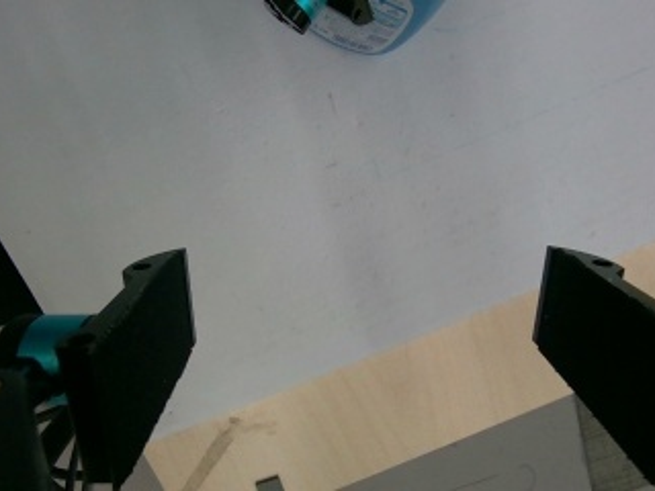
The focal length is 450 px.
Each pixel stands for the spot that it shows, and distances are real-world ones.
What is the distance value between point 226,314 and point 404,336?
13.3 cm

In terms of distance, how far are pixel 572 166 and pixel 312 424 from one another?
0.28 m

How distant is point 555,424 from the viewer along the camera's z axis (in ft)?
3.99

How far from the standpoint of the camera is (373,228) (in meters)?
0.31

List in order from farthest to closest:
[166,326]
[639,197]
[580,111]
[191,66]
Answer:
[639,197] → [580,111] → [191,66] → [166,326]

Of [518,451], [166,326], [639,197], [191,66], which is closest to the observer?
[166,326]

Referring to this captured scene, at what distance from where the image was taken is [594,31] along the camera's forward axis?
30.2 centimetres

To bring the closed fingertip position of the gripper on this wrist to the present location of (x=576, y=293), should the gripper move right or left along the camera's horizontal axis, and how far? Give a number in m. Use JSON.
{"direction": "right", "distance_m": 0.044}

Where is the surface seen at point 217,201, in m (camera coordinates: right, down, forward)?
(-0.074, -0.030, 0.297)

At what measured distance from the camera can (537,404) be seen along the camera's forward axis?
38.8 cm

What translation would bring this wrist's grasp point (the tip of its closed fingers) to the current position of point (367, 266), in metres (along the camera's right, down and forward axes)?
(0.022, 0.009, 0.208)

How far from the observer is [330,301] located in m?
0.32

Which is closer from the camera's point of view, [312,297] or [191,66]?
[191,66]

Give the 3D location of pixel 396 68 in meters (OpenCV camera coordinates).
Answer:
(0.045, -0.116, 0.292)

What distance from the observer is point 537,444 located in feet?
4.03

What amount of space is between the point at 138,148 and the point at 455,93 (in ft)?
0.70

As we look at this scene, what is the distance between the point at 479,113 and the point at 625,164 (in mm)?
118

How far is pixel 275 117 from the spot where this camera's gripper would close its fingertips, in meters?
0.20

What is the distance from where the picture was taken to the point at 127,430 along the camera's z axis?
0.07 meters

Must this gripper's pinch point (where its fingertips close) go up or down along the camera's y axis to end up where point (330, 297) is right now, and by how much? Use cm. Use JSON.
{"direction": "down", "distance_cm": 3.1}

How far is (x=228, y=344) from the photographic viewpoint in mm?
321

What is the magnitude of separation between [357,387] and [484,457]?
3.466ft

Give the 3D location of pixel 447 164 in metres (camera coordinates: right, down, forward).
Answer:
(0.083, -0.056, 0.310)

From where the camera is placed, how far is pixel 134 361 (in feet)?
0.24

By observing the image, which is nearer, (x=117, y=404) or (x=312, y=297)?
(x=117, y=404)

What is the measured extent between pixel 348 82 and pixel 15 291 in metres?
0.32

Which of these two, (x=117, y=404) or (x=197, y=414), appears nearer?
(x=117, y=404)
